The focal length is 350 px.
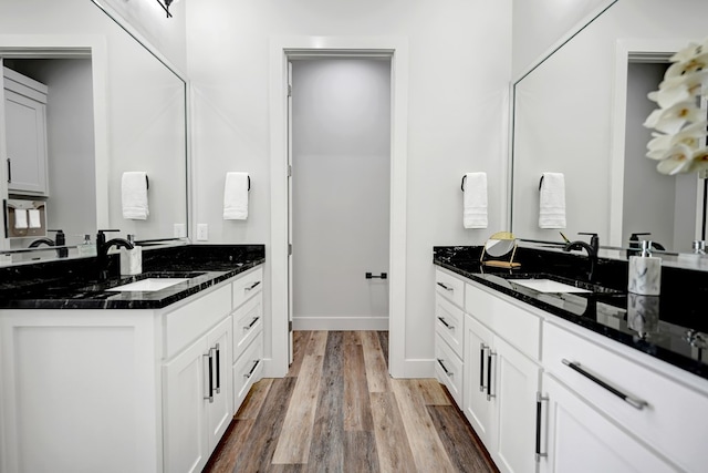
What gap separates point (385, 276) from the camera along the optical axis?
3.44 m

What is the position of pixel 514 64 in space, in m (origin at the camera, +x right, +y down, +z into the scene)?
(1.11, -1.18, 2.38)

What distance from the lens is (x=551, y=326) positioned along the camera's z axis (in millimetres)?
1131

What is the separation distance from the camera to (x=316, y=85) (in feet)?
11.0

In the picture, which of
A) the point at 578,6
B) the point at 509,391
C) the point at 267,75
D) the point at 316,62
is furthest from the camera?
the point at 316,62

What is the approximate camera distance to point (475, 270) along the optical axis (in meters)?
1.92

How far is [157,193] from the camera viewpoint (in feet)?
6.76

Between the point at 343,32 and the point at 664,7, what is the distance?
5.68 feet

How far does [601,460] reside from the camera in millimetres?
904

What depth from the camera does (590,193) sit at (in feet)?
5.56

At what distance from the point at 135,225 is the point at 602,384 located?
2.11 m

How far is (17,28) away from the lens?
1181 mm

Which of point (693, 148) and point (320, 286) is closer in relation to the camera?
point (693, 148)

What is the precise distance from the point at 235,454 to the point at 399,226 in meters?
1.61

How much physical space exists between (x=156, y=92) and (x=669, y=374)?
99.9 inches

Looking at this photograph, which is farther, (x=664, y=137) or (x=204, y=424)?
(x=204, y=424)

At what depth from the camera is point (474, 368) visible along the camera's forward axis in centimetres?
176

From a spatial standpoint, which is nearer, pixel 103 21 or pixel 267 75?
pixel 103 21

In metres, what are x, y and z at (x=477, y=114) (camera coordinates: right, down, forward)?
(0.87, -0.85, 2.43)

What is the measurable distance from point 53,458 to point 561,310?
167cm

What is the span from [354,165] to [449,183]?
47.9 inches

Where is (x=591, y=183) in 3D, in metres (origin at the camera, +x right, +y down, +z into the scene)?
(1.15, -0.26, 1.68)

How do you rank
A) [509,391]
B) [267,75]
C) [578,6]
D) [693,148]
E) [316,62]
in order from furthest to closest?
[316,62], [267,75], [578,6], [509,391], [693,148]
